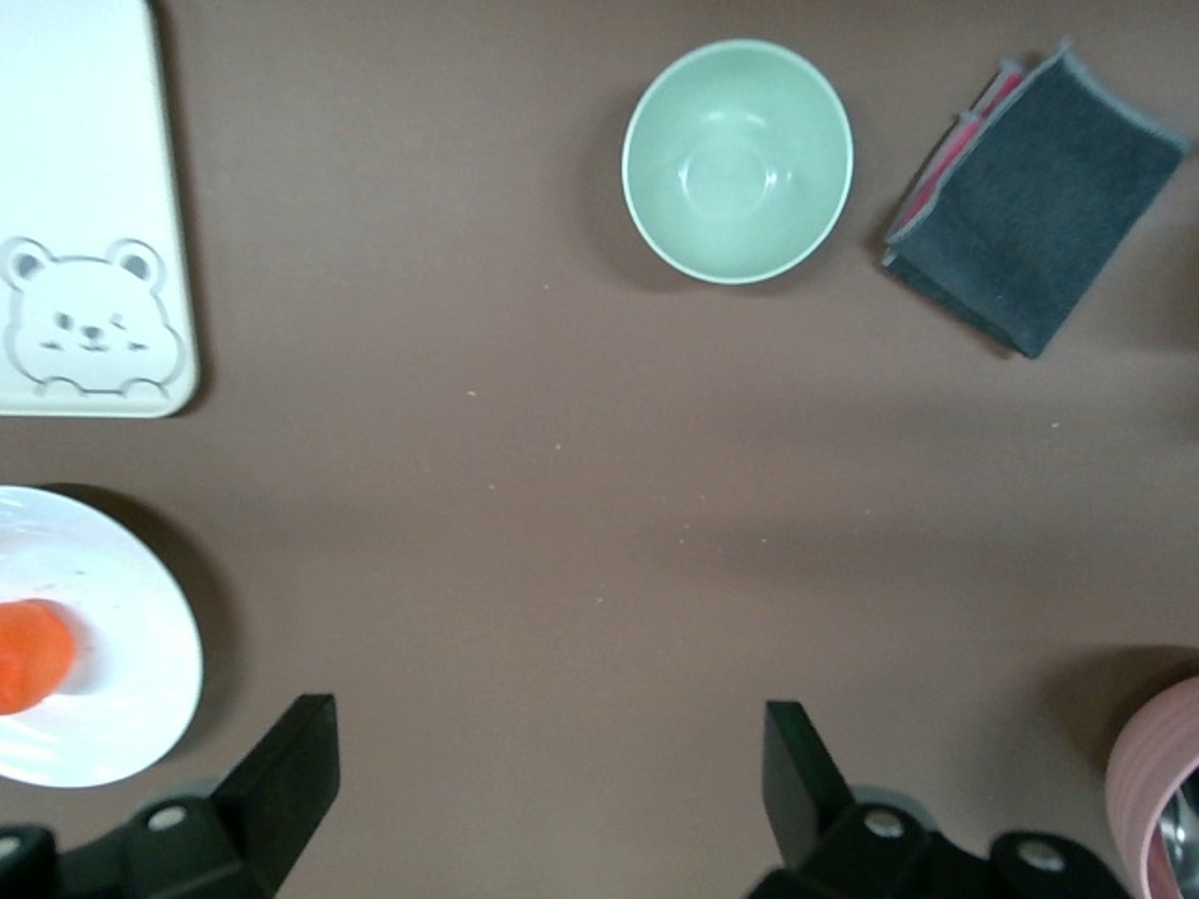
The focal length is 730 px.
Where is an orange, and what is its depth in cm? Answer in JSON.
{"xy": [34, 635], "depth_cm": 49.4}
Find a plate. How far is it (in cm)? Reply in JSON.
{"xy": [126, 701], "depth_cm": 52.6}
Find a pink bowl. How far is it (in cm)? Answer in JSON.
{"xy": [1154, 753], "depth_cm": 43.1}
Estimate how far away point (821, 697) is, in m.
0.510
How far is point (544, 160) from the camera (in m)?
0.431
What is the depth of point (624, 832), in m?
0.544
